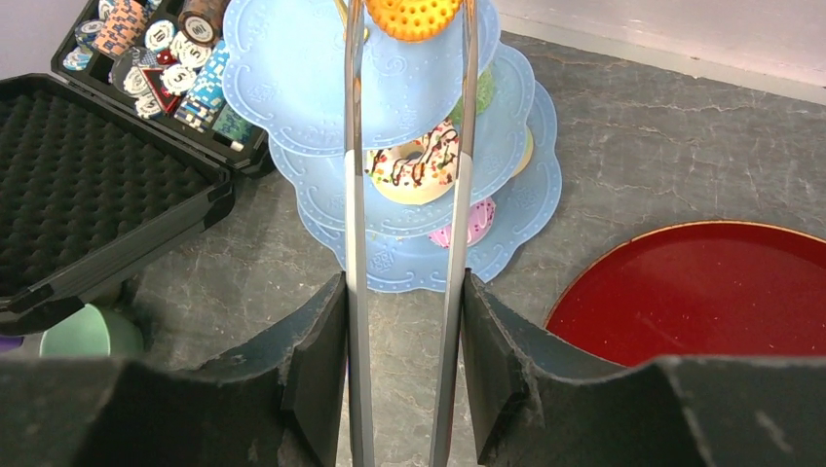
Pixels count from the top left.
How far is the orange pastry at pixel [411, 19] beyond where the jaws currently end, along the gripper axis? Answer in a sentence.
Along the tool axis, the orange pastry at pixel [411, 19] sits beyond the tool tip by 9.5 cm.

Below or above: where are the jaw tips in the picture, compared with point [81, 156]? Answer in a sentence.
In the picture, the jaw tips are below point [81, 156].

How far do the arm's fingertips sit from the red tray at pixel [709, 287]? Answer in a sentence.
The separation between the fingertips and the red tray at pixel [709, 287] measures 31.7 cm.

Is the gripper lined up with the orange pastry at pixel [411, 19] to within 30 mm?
no

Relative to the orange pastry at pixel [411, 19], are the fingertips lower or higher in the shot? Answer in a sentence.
In the shot, the fingertips appear lower than the orange pastry at pixel [411, 19].

